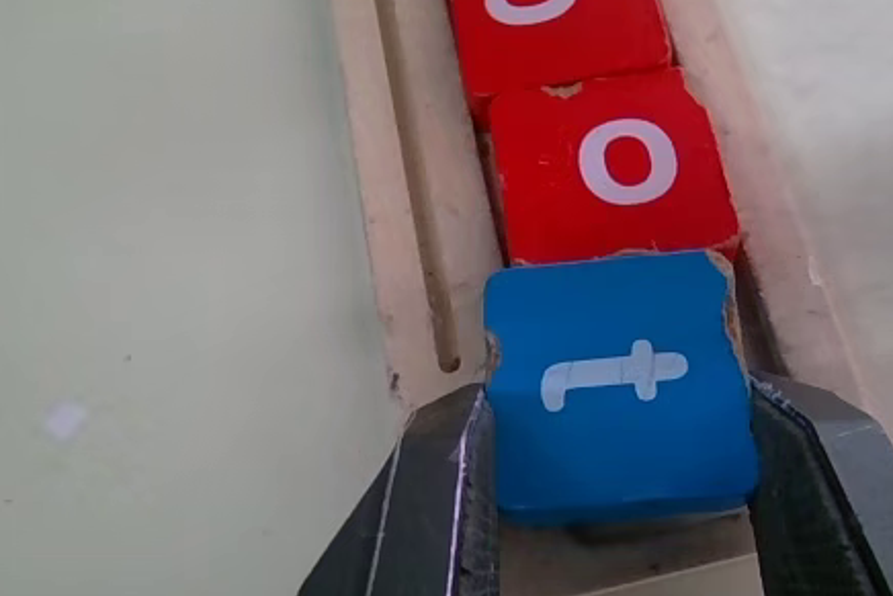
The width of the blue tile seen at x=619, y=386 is 1.2 inches.
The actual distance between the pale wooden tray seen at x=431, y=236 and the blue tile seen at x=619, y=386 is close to 1.6 inches.
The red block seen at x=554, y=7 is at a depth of 4.8 inches.
